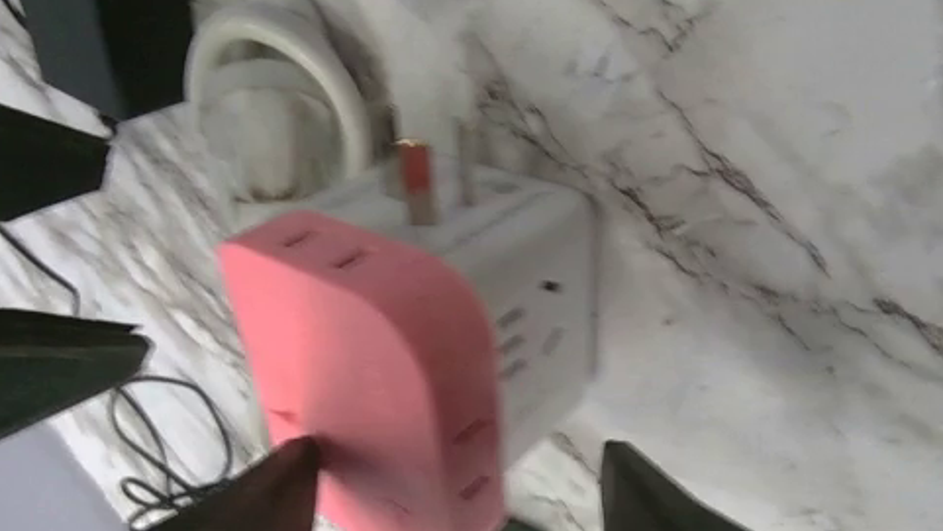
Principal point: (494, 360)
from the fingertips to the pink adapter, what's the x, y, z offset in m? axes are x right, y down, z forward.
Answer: (-0.005, -0.022, -0.033)
